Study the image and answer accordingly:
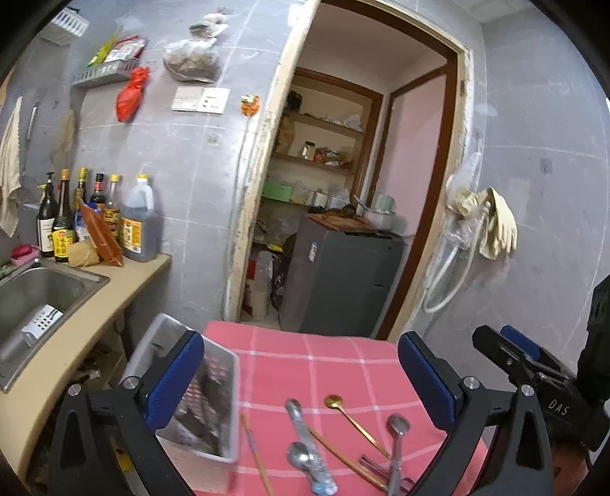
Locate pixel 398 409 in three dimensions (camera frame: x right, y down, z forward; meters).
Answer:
(0.166, 0.244, 0.319)

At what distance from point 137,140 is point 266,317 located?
1538mm

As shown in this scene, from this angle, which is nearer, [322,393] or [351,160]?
[322,393]

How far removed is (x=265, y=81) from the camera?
541 mm

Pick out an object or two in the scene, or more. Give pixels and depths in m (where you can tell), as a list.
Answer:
- pink checked tablecloth (324,363): 0.394 m
- gold spoon (354,424): 0.288 m
- steel sink (35,290)
- white perforated plastic utensil basket (198,405)

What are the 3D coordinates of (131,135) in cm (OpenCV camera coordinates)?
(-54.6, -41.8, 51.9)

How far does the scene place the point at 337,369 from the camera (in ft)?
1.264

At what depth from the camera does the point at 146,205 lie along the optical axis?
54.7 centimetres

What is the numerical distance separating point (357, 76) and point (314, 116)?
0.582m

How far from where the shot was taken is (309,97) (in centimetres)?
168.7

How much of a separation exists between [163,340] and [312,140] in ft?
6.748

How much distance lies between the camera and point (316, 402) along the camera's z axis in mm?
322

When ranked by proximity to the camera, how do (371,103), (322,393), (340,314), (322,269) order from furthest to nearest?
(371,103) > (340,314) > (322,269) > (322,393)

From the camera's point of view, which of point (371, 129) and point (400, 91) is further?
point (371, 129)

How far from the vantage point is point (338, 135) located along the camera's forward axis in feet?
6.116

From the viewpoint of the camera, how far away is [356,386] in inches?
14.19

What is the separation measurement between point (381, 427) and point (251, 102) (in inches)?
31.45

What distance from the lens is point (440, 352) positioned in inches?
31.93
